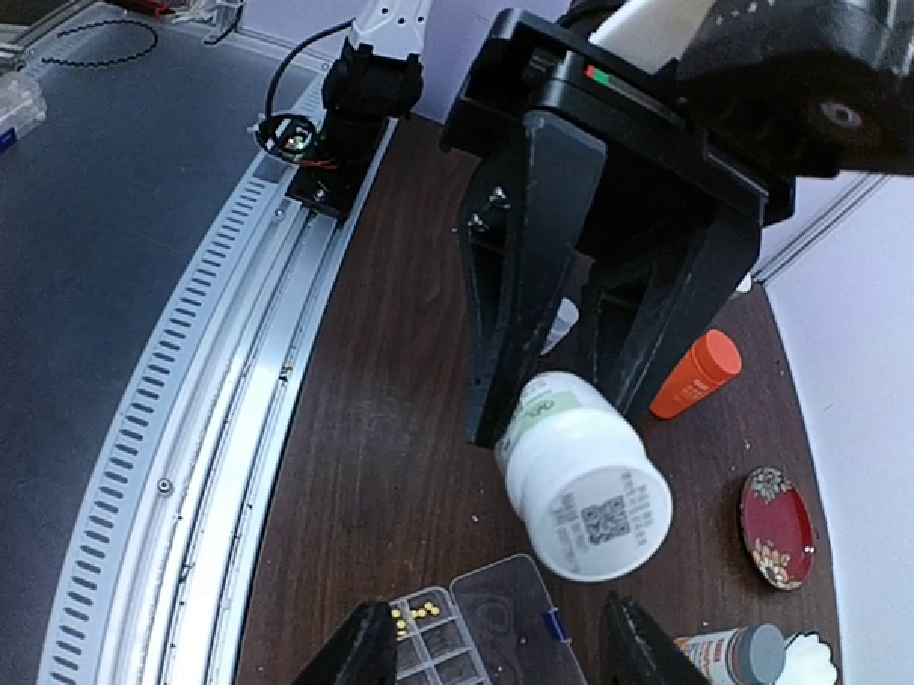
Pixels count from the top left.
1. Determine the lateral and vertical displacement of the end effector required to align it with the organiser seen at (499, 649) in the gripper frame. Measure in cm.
Move 0.5 centimeters right and 24.8 centimeters down.
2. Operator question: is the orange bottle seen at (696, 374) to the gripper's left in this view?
No
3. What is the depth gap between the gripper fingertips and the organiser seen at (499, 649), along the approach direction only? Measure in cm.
15.5 centimeters ahead.
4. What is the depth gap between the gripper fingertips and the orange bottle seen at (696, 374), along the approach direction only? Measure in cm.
37.0 centimeters along the approach axis.
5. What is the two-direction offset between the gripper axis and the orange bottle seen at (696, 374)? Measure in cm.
Move 20.2 centimeters right and 12.9 centimeters down.
